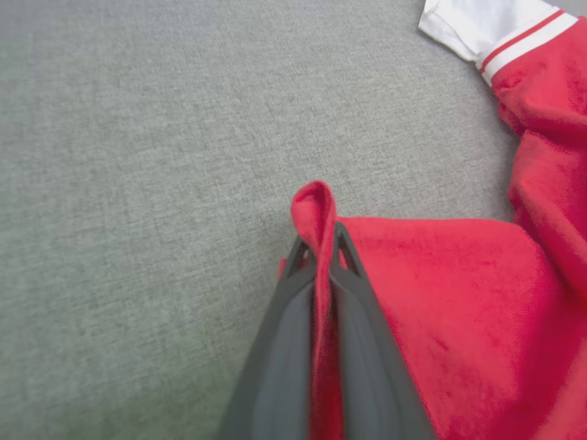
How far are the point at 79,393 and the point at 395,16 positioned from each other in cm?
24.7

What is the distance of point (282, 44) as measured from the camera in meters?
0.161

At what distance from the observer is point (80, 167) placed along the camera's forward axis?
0.399ft

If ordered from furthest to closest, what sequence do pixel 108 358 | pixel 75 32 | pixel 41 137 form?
pixel 75 32 → pixel 41 137 → pixel 108 358

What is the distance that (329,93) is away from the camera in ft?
0.496

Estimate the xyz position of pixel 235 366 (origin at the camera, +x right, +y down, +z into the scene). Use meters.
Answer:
(-0.019, 0.049, 0.103)

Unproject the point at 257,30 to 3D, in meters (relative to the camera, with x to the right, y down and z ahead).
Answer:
(-0.020, -0.105, 0.164)

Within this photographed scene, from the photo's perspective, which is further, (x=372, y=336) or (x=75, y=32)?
(x=75, y=32)

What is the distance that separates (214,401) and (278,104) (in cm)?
12.3

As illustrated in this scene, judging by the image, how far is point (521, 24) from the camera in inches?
6.25

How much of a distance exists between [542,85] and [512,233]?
0.316 feet

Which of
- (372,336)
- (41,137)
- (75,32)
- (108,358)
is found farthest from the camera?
(75,32)

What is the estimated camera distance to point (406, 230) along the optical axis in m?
0.112

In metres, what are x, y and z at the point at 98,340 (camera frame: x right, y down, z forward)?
(-0.061, 0.038, 0.102)

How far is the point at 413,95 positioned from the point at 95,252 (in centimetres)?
16.5

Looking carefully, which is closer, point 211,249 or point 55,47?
point 211,249

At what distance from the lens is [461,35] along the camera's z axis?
17.2 cm

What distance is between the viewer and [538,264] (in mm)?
112

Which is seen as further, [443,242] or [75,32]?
[75,32]

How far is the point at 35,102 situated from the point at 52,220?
0.185ft

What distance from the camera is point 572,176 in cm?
12.4

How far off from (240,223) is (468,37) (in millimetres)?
181

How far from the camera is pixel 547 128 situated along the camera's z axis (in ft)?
0.442
